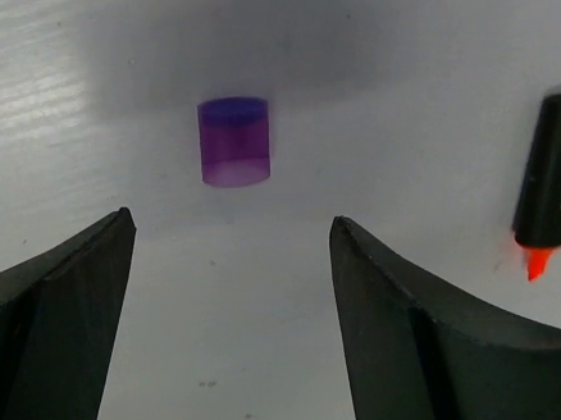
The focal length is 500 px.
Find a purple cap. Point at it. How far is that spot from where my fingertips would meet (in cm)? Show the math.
Where the fingertips would meet: at (230, 225), depth ≈ 14.9 cm
Purple cap: at (233, 124), depth ≈ 18.0 cm
Ahead = object depth - fingertip depth = 18.0 - 14.9 = 3.1 cm
Right of the fingertips ≈ 0.0 cm
Down from the fingertips ≈ -3.2 cm
Straight-line distance = √(ahead² + right² + down²) = √(3.1² + 0.0² + (-3.2)²) = 4.5 cm
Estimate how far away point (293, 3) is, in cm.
17.4
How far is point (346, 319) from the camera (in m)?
0.123
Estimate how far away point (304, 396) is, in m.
0.287
